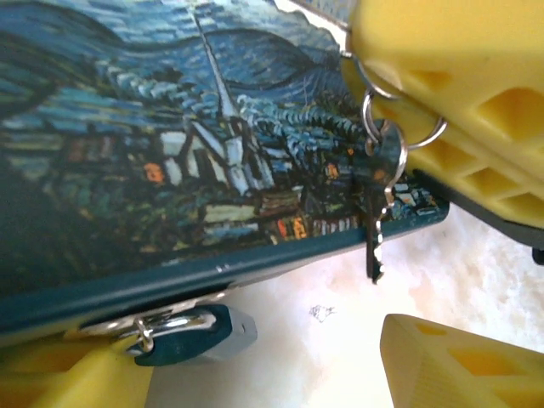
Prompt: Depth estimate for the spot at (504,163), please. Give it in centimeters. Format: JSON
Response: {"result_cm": 6.2}

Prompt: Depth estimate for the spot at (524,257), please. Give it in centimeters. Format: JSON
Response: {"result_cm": 33.7}

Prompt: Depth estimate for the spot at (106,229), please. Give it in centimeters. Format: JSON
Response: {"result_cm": 4.3}

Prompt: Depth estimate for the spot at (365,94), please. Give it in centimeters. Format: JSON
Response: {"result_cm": 6.3}

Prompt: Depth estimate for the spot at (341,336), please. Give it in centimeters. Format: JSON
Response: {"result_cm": 15.1}

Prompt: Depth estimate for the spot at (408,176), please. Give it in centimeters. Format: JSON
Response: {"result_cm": 8.0}

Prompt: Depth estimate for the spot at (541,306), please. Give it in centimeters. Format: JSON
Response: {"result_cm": 31.0}

